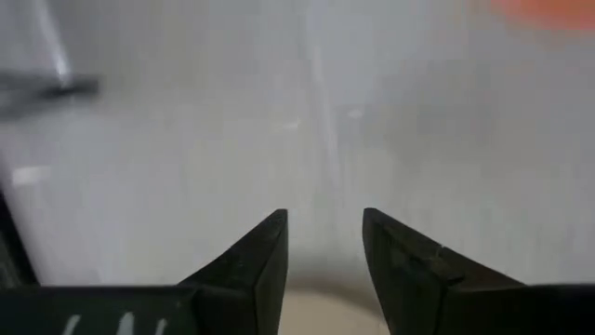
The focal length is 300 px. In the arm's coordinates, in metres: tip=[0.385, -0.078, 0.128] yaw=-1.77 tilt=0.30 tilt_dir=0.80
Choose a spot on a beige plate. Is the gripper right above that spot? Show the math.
Beige plate: at (316, 314)
Going straight down, the gripper lands at: (355, 165)
Error right in the image ≈ -0.031 m
Error up in the image ≈ -0.139 m
Image right, in the arm's axes = (cos(yaw), sin(yaw)) = (cos(-1.77), sin(-1.77)) = (-0.198, -0.980)
Image up, in the arm's axes = (-sin(yaw), cos(yaw)) = (0.980, -0.198)
Move = error right × image right + error up × image up = -0.031 × (-0.198, -0.980) + (-0.139) × (0.980, -0.198) = (-0.130, 0.058) m
Target = tip + move = (0.385, -0.078) + (-0.130, 0.058) = (0.255, -0.020) m
Length of the move = √((-0.130)² + 0.058²) = 0.142 m
Lined up (within 0.02 m)? 0.142 ≥ 0.02, so no
